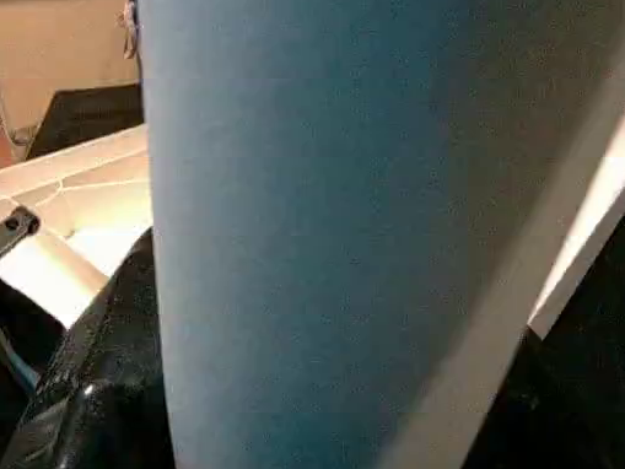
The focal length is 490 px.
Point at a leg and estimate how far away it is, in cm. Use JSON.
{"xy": [351, 184], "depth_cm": 4.7}
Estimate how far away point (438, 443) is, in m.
0.066
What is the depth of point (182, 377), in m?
0.065
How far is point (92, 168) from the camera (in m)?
0.418
